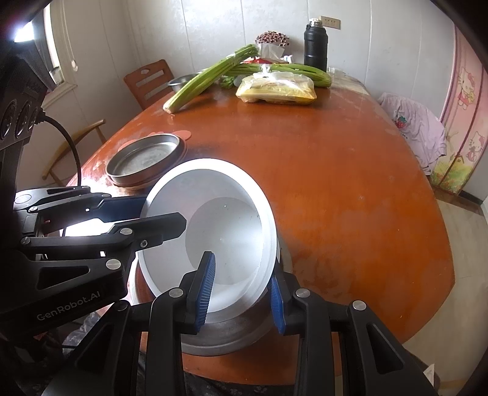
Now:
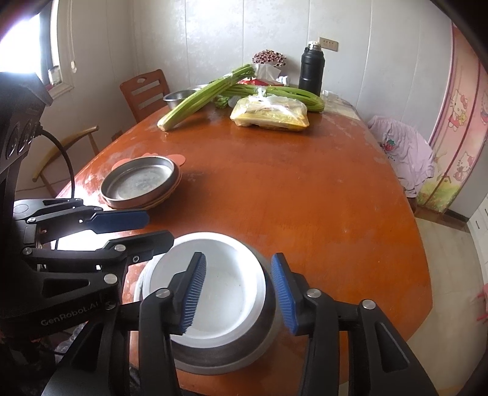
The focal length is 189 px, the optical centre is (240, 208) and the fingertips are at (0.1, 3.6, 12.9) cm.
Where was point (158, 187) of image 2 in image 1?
[162, 160]
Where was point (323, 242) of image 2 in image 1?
[337, 211]
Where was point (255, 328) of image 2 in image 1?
[261, 302]
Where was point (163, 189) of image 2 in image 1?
[169, 162]
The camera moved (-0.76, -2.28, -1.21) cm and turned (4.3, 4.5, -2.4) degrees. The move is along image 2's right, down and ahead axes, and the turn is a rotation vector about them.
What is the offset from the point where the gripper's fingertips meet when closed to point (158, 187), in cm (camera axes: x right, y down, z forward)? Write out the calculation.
Match in image 1: (162, 160)
Lens distortion: too large to triangulate
Estimated depth ≈ 25.3 cm
Right of the camera ≈ -12.0 cm
Down from the camera ≈ -3.0 cm
Offset = (right, down, depth) - fingertips = (-12.0, -3.0, 25.3) - (0.1, 3.6, 12.9) = (-12.1, -6.6, 12.4) cm
Between the fingers? no
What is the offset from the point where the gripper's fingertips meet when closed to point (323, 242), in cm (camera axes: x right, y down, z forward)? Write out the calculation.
Match in image 1: (337, 211)
Lens distortion: too large to triangulate
Estimated depth ≈ 24.8 cm
Right of the camera ≈ 11.8 cm
Down from the camera ≈ 4.8 cm
Offset = (right, down, depth) - fingertips = (11.8, 4.8, 24.8) - (0.1, 3.6, 12.9) = (11.7, 1.2, 11.9) cm
Between the fingers? no
